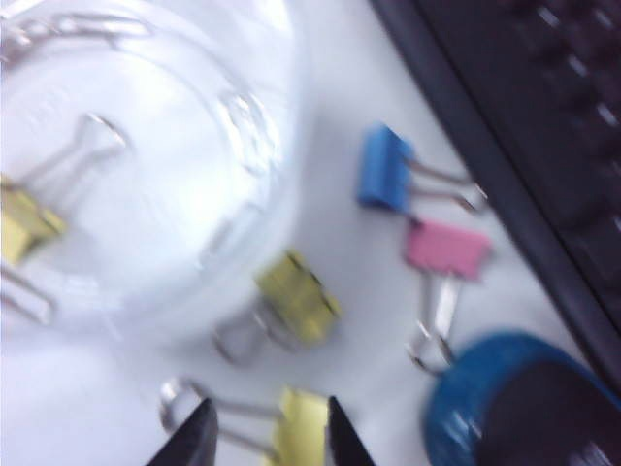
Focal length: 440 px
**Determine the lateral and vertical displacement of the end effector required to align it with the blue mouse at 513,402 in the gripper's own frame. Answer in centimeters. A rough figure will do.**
right: 6 / down: 2

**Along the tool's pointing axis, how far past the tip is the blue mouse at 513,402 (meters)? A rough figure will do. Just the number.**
0.02

